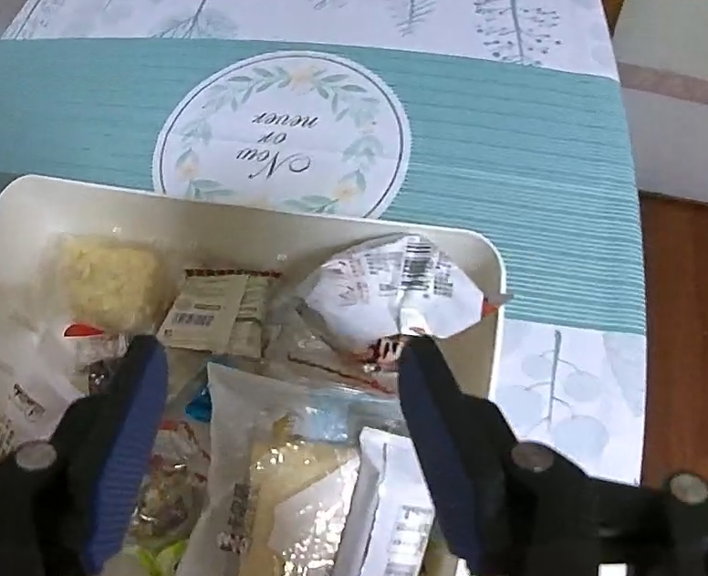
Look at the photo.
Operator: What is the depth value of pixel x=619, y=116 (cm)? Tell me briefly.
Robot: Looks like 41.5 cm.
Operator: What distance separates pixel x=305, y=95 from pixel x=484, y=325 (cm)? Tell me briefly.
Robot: That's roughly 25.4 cm.
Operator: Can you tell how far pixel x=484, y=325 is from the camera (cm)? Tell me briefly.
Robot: It's roughly 29.4 cm from the lens.
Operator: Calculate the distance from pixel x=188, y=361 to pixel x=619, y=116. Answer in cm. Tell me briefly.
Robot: Roughly 38.4 cm in a straight line.
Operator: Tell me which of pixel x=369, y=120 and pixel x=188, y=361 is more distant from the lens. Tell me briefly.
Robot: Farther: pixel x=369, y=120
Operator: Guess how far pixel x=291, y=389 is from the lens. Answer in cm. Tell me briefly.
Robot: I'd estimate 28.9 cm.
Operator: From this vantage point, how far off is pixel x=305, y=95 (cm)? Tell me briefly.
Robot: Estimated at 43.8 cm.
